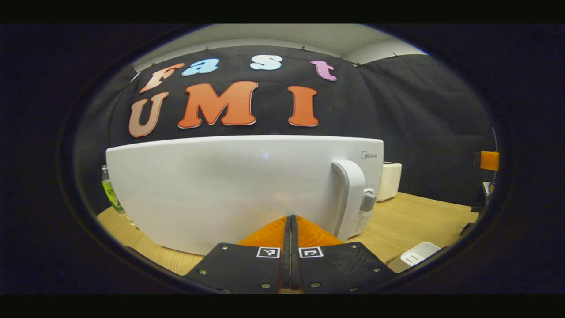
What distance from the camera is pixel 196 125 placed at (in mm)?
585

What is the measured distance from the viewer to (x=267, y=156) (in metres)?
0.14

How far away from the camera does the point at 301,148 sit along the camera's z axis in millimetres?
141

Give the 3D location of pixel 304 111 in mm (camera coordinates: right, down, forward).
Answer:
(130, -321, 759)

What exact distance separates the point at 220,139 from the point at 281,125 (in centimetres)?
63.4

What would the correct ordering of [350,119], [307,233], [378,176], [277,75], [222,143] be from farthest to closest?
[350,119] > [277,75] > [378,176] > [222,143] > [307,233]

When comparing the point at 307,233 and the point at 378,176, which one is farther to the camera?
the point at 378,176

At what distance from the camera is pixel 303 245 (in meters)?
0.08

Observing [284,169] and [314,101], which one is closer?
[284,169]

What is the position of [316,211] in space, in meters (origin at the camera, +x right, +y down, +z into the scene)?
(0.040, 0.066, 0.151)

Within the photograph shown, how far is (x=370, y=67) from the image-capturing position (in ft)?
2.85

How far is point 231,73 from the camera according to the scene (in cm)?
61.9

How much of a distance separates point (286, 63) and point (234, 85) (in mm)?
404

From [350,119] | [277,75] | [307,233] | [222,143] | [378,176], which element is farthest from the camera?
[350,119]

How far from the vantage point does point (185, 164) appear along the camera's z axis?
0.12m

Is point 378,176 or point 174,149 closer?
point 174,149

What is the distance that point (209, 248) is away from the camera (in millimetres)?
133

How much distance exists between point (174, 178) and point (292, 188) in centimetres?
13.1

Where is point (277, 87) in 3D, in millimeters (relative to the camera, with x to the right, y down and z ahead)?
(-27, -476, 705)

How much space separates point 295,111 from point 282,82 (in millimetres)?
222

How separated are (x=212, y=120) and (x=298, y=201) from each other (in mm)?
648

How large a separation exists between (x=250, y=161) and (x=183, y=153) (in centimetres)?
7.1

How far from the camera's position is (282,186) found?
0.14 meters
